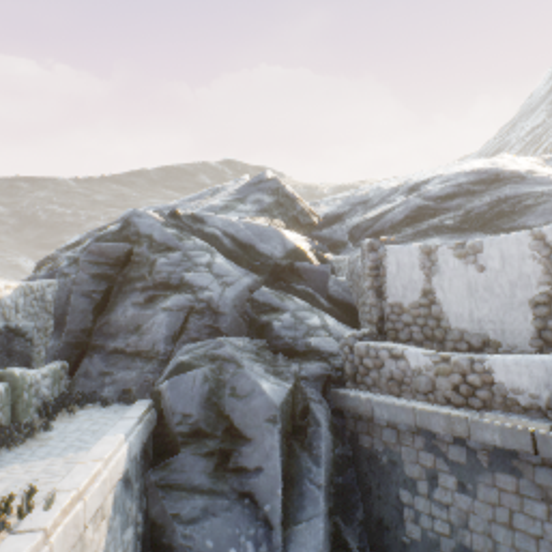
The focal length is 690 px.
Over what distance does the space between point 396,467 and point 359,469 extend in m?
1.27

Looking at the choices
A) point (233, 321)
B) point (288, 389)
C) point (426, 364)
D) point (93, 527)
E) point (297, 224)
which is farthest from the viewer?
point (297, 224)

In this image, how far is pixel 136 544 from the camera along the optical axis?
13547 mm

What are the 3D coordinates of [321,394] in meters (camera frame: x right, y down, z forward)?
(1.09, 2.46, 15.82)

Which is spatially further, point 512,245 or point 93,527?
point 512,245

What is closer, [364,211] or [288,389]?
[288,389]

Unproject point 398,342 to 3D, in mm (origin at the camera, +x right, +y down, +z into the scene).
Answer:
(2801, 1378, 15589)

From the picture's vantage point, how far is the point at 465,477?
480 inches

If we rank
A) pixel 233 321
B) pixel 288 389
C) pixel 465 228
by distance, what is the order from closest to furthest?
pixel 288 389 → pixel 233 321 → pixel 465 228

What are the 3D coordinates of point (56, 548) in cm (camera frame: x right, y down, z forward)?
(-230, 284, 841)

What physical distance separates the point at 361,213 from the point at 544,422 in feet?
58.4

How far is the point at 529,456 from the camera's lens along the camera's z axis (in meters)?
10.9

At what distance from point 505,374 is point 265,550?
593 cm

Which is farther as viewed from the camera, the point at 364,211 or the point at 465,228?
the point at 364,211

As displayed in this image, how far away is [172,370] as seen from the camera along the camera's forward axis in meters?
16.0

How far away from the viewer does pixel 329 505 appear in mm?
14579

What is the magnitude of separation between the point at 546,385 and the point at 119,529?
7.08 meters

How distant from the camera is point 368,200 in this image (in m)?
29.2

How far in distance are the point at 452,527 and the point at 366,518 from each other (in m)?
2.61

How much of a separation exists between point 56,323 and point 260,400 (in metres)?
8.04

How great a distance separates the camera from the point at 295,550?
14009mm

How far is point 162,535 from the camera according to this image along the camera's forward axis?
14.9 m

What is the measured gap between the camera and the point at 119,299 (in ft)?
61.2
